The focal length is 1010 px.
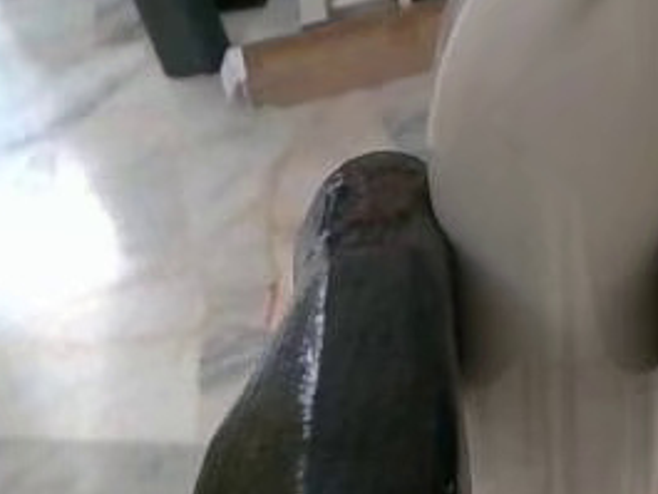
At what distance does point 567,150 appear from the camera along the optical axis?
0.236ft

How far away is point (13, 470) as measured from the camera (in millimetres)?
1151

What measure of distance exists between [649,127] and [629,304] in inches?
0.72

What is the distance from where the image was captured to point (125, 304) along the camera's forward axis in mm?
1317

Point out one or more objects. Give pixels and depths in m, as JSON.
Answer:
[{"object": "handle", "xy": [567, 212], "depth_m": 0.076}]

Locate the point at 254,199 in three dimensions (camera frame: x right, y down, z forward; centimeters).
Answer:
(-9.9, -6.7, 141.4)

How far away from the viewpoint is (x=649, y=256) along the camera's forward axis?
81 millimetres

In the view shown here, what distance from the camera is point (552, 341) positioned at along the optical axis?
0.284 ft

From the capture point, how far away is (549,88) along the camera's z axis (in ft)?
0.23

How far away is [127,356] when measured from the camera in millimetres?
1242

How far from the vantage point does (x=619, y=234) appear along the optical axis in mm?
78

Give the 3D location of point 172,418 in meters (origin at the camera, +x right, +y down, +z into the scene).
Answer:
(-0.168, 0.187, 1.143)
